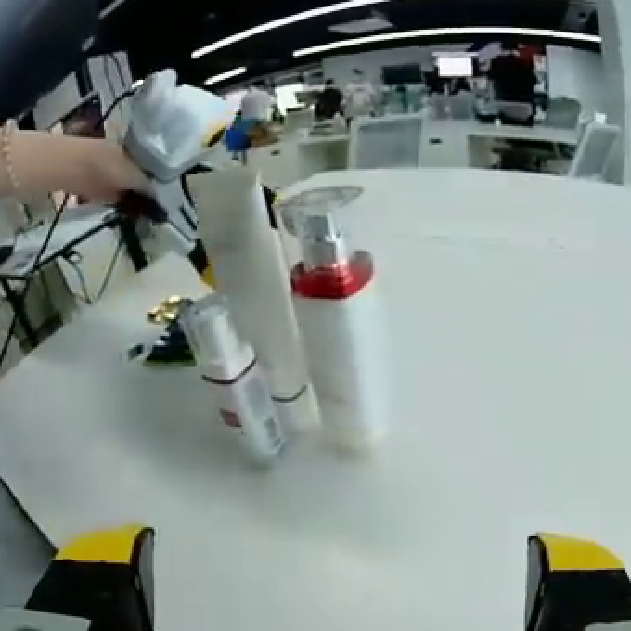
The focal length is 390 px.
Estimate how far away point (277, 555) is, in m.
0.204
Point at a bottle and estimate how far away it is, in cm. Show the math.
Location: (229, 364)
Opposite edges: (210, 391), (261, 368)
Size in pixels = √((261 − 210)² + (391 − 368)²) = 56 px
Physical size ≈ 3.2 cm
Depth = focal length × physical size / size in pixels = 390 × 3.2 / 56 = 22.3 cm
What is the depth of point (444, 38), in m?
3.770
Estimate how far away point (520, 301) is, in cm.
37.9
